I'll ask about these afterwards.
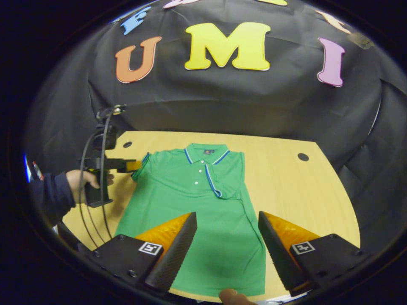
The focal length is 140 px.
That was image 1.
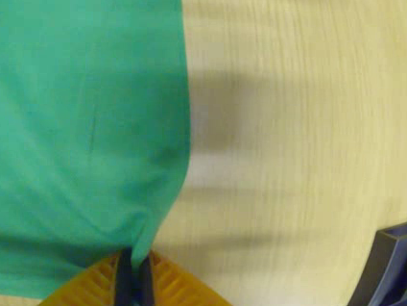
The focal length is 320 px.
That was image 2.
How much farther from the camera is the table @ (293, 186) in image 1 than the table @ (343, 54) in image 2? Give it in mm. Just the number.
216
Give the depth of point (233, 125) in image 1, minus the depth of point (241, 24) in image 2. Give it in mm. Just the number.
500
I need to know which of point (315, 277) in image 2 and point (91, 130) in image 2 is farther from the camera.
point (315, 277) in image 2
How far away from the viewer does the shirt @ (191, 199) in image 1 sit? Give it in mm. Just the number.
364
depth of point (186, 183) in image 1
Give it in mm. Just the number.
420
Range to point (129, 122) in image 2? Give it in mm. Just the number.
123
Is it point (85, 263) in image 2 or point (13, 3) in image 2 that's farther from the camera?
point (85, 263) in image 2
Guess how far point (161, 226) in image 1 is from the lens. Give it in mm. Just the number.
108
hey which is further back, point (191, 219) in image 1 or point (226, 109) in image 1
point (226, 109) in image 1
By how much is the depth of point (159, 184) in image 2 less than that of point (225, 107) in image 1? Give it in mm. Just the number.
440
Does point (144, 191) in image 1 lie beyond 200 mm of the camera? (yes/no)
yes
